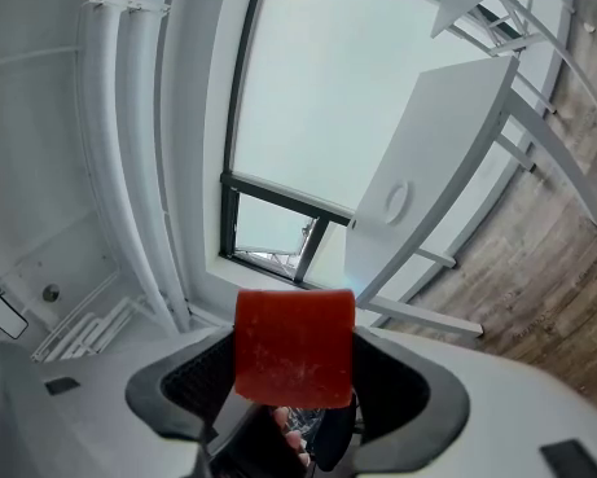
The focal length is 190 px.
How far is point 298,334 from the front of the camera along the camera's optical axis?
9.9 cm

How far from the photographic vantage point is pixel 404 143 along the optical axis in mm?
625

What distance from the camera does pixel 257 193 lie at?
145.8 cm

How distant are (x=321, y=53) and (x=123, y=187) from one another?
134.2 cm

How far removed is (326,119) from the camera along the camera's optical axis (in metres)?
1.11

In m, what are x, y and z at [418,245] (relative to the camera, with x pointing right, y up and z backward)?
(0.300, -0.019, -0.449)

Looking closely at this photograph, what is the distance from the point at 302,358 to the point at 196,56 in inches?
51.08

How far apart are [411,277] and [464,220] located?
0.58 m

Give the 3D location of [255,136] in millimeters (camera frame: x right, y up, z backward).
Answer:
(-301, 726, -1264)

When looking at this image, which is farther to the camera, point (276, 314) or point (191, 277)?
point (191, 277)

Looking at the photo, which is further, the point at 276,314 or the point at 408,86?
the point at 408,86

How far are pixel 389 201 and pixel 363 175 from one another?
2.452 ft

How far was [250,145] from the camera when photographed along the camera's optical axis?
131.3 centimetres

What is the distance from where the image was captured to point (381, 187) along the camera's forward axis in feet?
2.48

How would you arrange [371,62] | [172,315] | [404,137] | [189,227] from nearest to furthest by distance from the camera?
[404,137]
[371,62]
[189,227]
[172,315]

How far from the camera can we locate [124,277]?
202.1 cm

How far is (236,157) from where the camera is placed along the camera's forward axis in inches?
54.80

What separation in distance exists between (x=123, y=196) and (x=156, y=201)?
251 millimetres

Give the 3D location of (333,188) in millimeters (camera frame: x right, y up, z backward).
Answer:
(259, 369, -1397)

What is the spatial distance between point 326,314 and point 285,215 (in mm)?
1633

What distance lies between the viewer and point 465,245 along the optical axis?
1041 mm

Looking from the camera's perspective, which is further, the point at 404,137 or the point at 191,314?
the point at 191,314

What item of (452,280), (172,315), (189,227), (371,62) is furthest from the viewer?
(172,315)
